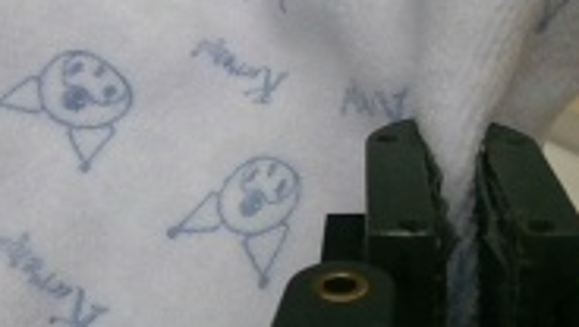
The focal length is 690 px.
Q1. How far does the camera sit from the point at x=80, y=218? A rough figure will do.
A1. 5 inches

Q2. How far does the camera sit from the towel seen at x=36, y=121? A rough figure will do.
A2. 6 inches

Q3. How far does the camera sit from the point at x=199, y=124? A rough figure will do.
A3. 6 inches

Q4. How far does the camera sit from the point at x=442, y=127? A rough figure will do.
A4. 4 inches

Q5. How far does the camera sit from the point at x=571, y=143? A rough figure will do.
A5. 9 inches

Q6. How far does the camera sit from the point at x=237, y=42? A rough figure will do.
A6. 6 inches

